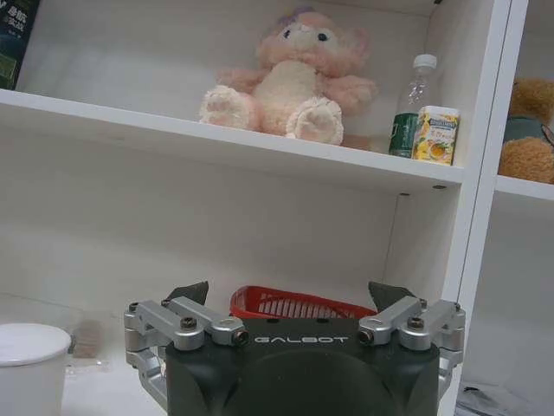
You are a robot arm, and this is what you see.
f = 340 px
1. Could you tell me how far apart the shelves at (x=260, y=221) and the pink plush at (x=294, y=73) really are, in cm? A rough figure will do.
27 centimeters.
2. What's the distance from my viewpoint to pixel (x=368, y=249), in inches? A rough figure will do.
25 inches.
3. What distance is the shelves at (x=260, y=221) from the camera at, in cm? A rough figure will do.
64 centimeters.
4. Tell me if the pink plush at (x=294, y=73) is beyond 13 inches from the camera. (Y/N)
Y.
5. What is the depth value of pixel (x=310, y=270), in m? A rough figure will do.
0.64 meters.
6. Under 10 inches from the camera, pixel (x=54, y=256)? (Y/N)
N.
